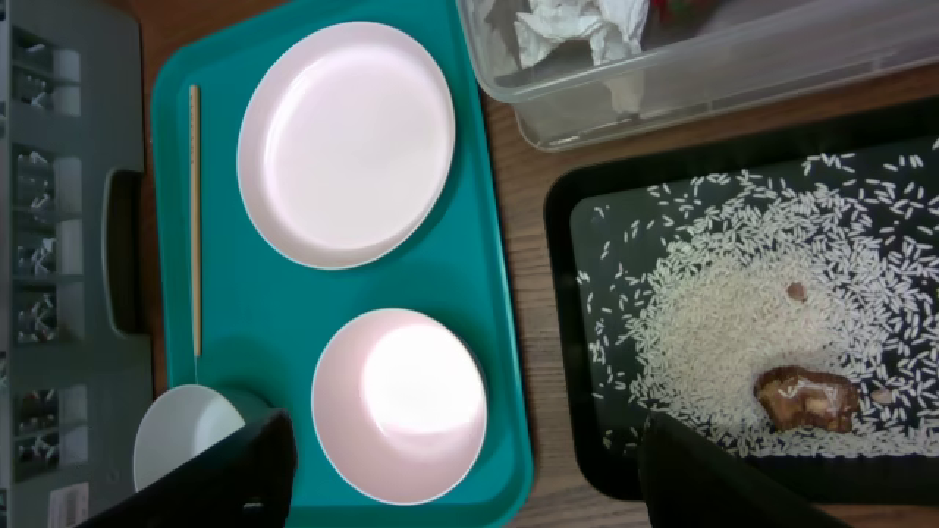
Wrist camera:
Give the vertical distance between the gripper's pointing direction and the black tray seen at (882, 478) in the hand-mounted camera view. Roughly is fine.
0.14 metres down
how much further does the gripper need to advance to be level with the black tray seen at (882, 478)
Roughly is fine.
around 0.11 metres
What's the sideways correction so the jaws line up with the white plate seen at (346, 138)? Roughly is fine.
0.09 metres left
The black tray seen at (882, 478) is on the left or the right of the end effector?
right
How big is the sideways gap from the hand to the teal tray seen at (279, 305), and which way? Roughly is fine.
0.15 metres left
